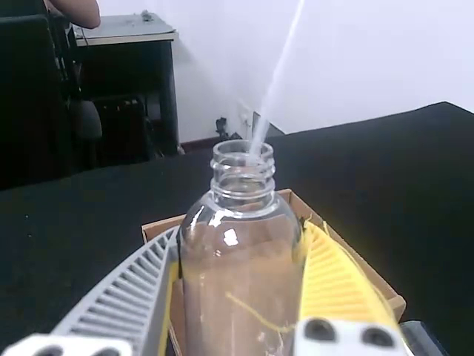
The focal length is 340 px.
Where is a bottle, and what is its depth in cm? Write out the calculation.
Pixel: (239, 236)
Opposite edges: (180, 253), (295, 245)
Apparent size = √((295 − 180)² + (253 − 245)²) = 115 px
Physical size ≈ 3.8 cm
Depth = focal length × physical size ÷ apparent size = 340 × 3.8 ÷ 115 = 11.2 cm
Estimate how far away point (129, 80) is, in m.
1.692
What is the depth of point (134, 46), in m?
1.621
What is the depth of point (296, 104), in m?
1.175
